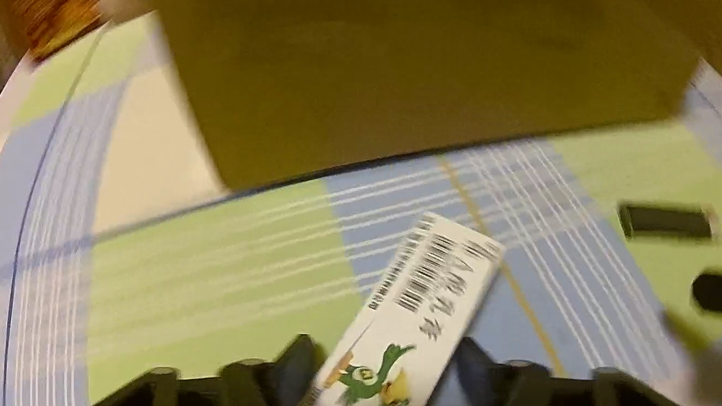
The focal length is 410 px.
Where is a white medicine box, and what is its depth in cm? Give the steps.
Location: (414, 326)
Endpoints: (351, 323), (439, 380)
Apparent size = sqrt((439 - 351)^2 + (380 - 323)^2) = 105 px
Actual size ≈ 3.8 cm
Distance from the camera = focal length * actual size / apparent size = 410 * 3.8 / 105 = 14.8 cm
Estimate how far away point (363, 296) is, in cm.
18.4
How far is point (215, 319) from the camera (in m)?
0.17
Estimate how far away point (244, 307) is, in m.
0.18
